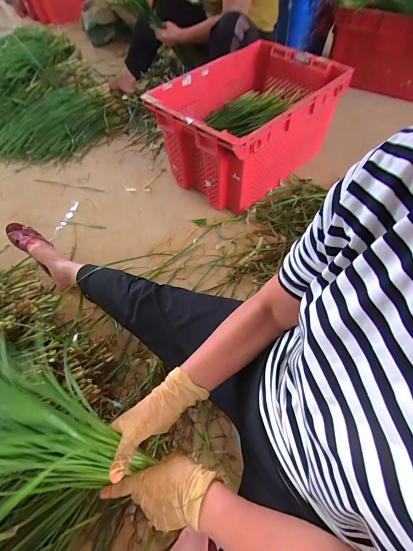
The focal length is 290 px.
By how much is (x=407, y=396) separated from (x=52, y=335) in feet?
2.204

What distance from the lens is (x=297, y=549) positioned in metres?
0.276

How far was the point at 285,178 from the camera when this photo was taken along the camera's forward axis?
1.095 metres

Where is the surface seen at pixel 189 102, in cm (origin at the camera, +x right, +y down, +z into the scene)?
(-6.3, -63.4, 104.3)

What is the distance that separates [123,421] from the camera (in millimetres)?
397

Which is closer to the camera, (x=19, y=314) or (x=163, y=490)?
(x=163, y=490)

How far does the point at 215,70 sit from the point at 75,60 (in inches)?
33.90

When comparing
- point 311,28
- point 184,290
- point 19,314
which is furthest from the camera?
point 311,28

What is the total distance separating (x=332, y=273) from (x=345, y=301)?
0.035 metres

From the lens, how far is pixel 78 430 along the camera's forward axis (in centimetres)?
37.9

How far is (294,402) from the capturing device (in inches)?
12.27

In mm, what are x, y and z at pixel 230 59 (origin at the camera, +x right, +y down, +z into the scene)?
(87, -797, 1050)

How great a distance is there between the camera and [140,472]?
373mm

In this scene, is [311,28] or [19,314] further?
[311,28]

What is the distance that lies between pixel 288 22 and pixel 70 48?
3.489 feet

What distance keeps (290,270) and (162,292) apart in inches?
12.76

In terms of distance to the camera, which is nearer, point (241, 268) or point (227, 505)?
point (227, 505)

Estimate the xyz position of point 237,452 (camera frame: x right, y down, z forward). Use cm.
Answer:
(6.9, 39.1, 63.0)

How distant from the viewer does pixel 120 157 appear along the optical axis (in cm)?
123.2

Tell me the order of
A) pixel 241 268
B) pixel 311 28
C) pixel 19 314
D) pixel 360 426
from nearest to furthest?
pixel 360 426
pixel 19 314
pixel 241 268
pixel 311 28

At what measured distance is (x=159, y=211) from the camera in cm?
104.2

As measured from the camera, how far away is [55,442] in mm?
377

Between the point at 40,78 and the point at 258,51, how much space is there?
3.069ft
